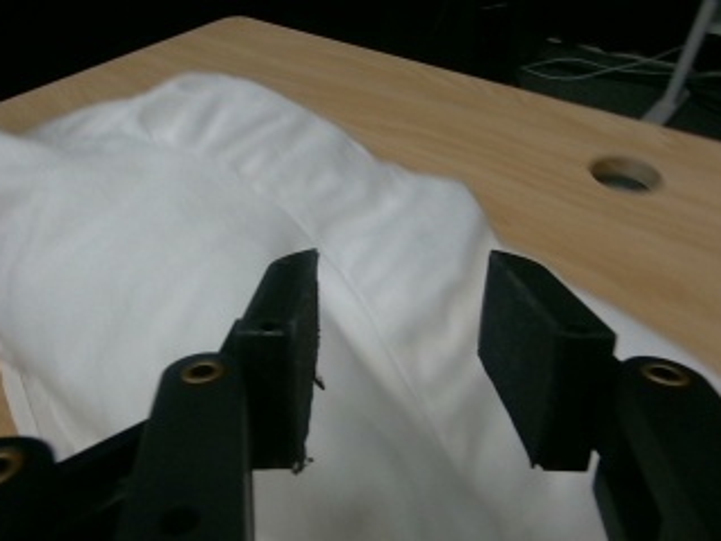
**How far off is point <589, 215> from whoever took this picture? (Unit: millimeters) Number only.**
330

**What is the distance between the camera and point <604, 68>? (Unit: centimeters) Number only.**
184.3

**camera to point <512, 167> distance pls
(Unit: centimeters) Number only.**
37.4

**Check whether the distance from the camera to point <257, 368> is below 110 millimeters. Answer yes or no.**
yes

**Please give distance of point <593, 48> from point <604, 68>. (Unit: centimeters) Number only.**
16.0

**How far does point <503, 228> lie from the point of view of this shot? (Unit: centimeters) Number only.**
32.3

